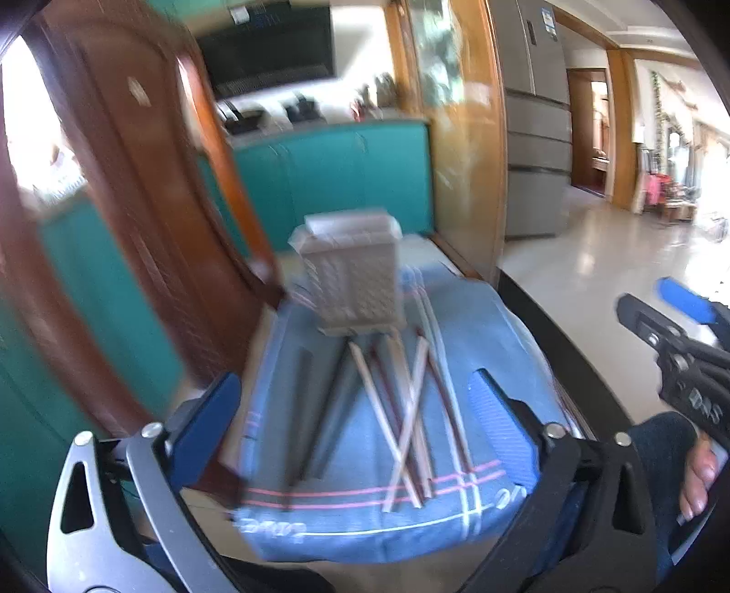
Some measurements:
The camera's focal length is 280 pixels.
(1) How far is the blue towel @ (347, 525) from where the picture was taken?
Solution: Approximately 19.4 centimeters
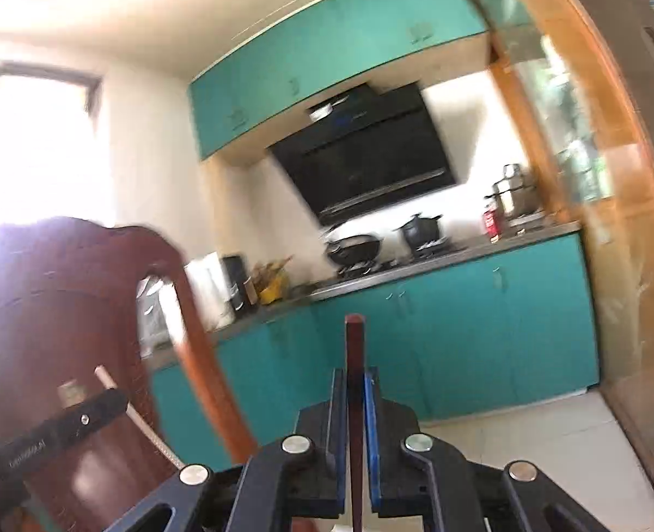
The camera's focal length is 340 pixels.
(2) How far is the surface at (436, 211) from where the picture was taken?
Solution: Approximately 181.5 centimeters
